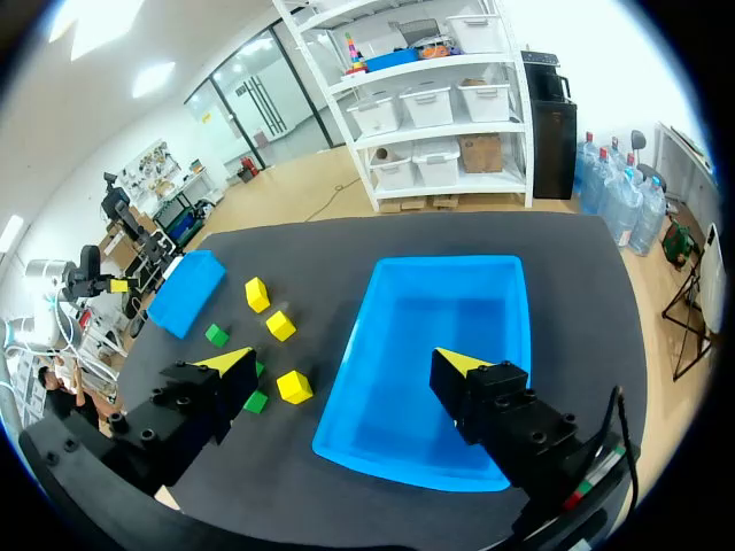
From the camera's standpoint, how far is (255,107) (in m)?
3.074

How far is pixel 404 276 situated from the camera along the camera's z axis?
0.293 m

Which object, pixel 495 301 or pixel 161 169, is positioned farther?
pixel 161 169

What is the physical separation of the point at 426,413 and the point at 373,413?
0.059 meters

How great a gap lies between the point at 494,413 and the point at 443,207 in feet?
5.440

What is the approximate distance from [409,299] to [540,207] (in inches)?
60.18

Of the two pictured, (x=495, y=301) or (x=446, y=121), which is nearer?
(x=495, y=301)

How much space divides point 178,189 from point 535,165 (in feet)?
16.364

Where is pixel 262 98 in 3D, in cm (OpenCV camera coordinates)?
(-142.6, -267.2, 291.8)

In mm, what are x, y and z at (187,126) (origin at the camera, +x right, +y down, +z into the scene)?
(-3262, -2796, 3335)

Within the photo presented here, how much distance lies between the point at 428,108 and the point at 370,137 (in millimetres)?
419

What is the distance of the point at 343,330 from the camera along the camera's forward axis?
0.336 meters

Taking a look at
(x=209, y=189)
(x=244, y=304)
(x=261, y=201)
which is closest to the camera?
(x=244, y=304)

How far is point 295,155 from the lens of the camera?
369.7 centimetres

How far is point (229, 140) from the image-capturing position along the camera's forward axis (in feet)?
12.175

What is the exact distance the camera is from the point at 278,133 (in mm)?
3420

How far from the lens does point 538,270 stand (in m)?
0.267

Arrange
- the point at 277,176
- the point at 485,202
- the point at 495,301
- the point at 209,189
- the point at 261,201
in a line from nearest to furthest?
the point at 495,301 → the point at 485,202 → the point at 261,201 → the point at 277,176 → the point at 209,189

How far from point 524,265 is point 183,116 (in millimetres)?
5482

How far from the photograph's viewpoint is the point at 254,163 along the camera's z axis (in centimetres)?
400.6

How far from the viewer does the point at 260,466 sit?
0.226 meters

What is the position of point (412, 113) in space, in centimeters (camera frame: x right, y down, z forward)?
(32.9, -86.6, 112.3)

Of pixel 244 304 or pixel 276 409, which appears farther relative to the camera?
pixel 244 304
